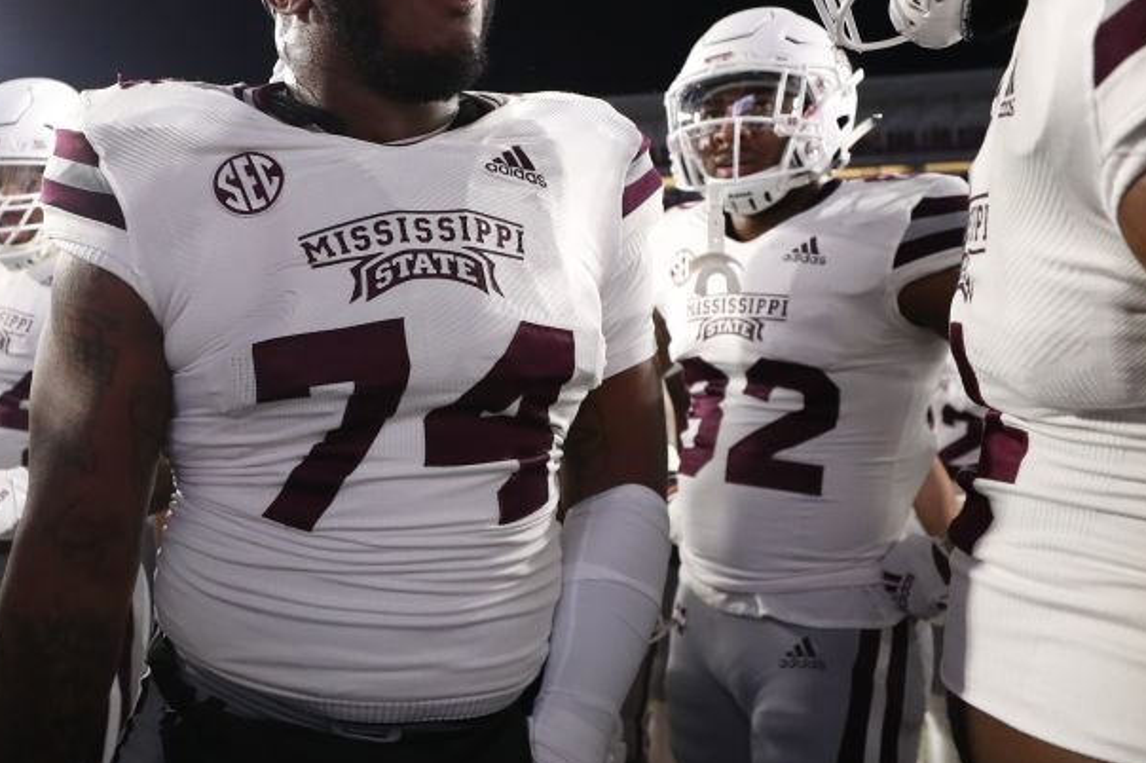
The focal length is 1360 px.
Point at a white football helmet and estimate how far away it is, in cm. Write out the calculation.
Pixel: (763, 105)
Edges: (697, 190), (820, 29)
Size in the image = √((820 - 697)² + (190 - 29)²) = 203 px
Real size ≈ 29.2 cm
Distance from the camera = focal length × real size / size in the image = 1360 × 29.2 / 203 = 195.6 cm
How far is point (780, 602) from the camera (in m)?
1.649
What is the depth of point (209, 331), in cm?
101.2
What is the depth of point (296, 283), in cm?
101.5
